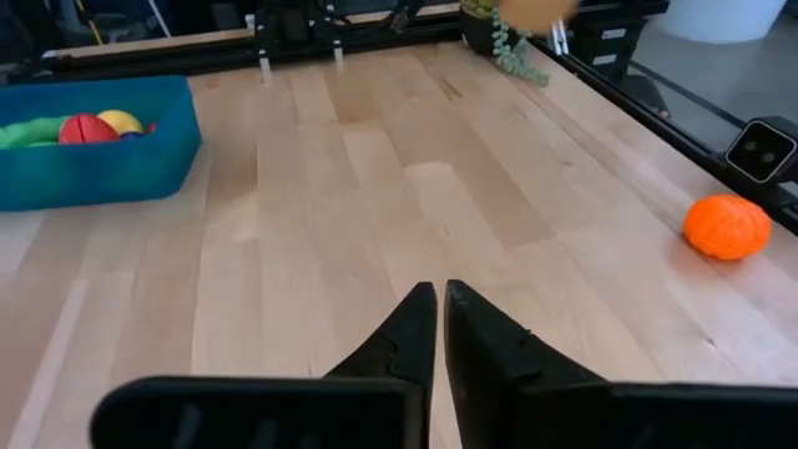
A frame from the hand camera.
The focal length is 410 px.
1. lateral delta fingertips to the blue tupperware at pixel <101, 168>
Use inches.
left: 10.5 inches
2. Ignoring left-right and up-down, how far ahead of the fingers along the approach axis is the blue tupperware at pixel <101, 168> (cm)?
24.0 centimeters
